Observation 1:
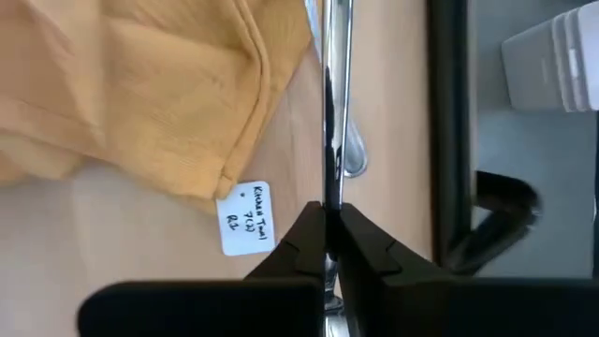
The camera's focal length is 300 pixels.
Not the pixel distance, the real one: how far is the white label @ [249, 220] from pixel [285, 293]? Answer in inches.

~6.5 in.

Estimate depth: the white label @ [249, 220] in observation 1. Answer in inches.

~7.8 in.

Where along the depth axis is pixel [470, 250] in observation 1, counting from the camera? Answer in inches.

~7.5 in.

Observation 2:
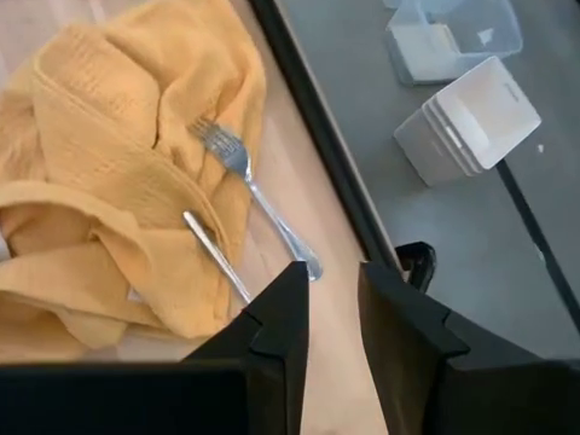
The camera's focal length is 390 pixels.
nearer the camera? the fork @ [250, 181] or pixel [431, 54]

The fork @ [250, 181].

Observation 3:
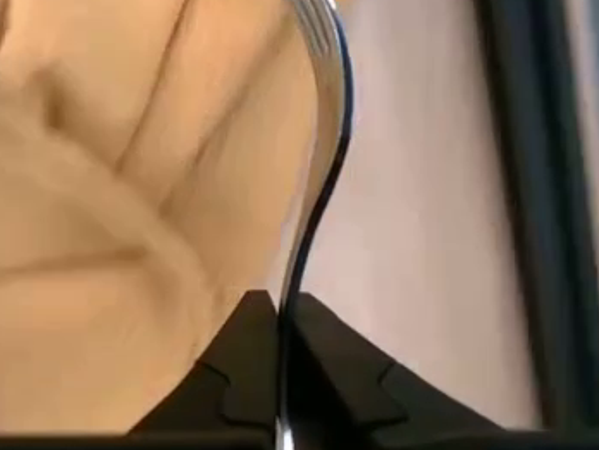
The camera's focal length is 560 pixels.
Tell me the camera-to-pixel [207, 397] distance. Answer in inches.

~2.6 in.

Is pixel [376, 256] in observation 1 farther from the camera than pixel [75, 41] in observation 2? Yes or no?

No.

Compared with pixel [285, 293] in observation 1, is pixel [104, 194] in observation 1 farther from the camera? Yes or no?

Yes.

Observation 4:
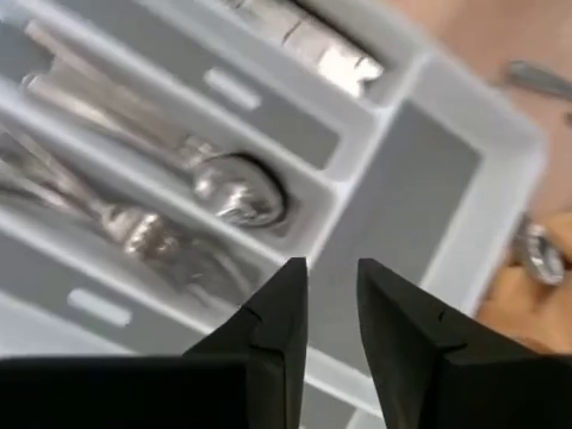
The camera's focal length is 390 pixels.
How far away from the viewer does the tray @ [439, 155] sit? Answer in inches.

~12.5 in.

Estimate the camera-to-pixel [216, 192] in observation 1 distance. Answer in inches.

~7.1 in.

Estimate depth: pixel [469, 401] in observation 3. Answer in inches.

~8.8 in.

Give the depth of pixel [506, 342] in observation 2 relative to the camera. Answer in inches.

~2.5 in.

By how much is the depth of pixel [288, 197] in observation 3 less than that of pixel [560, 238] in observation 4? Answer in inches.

5.6 in.

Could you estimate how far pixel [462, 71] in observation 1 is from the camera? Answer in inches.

~8.0 in.

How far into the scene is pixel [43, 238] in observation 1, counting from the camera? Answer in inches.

~7.3 in.

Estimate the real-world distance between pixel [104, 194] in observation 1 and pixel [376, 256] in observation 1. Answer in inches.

~7.2 in.

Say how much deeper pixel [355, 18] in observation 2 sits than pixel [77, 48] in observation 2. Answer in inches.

~61.0 in.

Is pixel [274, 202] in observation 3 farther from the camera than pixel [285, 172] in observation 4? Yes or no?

No.

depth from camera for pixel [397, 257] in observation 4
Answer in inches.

~12.2 in.

